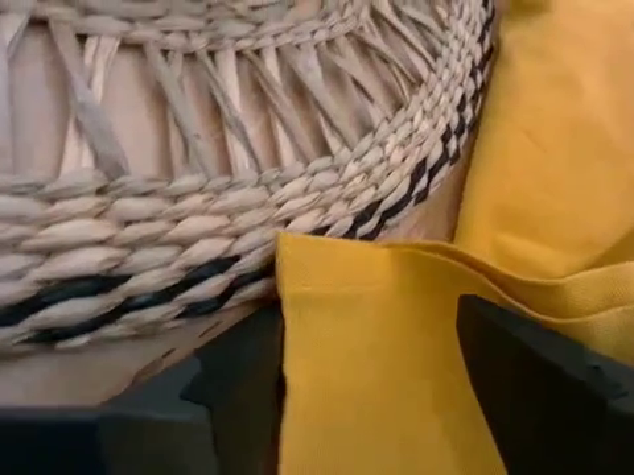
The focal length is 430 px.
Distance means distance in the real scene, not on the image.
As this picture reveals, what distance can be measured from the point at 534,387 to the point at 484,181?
7.8cm

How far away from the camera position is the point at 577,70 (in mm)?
156

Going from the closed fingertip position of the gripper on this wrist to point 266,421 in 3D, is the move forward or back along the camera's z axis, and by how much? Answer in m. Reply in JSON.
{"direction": "back", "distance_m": 0.023}

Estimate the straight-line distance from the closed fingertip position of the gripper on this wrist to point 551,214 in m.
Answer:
0.07

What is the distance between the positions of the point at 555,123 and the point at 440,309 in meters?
0.09

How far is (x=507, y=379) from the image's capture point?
0.263 feet

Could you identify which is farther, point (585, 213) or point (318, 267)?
point (585, 213)

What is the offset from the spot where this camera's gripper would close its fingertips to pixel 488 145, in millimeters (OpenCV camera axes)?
(41, -50, 30)

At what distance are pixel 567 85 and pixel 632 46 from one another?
48 mm

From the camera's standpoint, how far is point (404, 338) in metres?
0.10

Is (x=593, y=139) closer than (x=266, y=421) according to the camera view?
No

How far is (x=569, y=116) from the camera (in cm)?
15.1

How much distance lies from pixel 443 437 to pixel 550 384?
0.137ft

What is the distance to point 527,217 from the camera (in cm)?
13.5

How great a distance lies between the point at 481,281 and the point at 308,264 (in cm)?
5.0

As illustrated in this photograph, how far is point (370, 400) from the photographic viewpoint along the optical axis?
0.315 feet

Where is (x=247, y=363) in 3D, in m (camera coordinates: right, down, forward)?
(-0.012, 0.021, 0.073)

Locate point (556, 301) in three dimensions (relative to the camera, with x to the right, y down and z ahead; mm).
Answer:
(63, 17, 110)

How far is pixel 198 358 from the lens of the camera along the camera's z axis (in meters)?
0.07

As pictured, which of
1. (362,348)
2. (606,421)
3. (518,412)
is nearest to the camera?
(606,421)

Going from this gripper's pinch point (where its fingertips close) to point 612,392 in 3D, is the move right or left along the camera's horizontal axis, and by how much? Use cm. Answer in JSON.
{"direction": "right", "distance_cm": 2.6}

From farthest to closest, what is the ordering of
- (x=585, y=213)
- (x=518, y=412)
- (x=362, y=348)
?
(x=585, y=213) > (x=362, y=348) > (x=518, y=412)

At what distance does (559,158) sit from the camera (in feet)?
0.48

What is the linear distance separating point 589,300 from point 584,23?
0.12 m

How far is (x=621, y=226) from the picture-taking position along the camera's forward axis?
15.1cm

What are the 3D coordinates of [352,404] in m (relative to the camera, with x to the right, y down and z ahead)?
(0.008, 0.037, 0.094)

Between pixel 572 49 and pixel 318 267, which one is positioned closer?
pixel 318 267
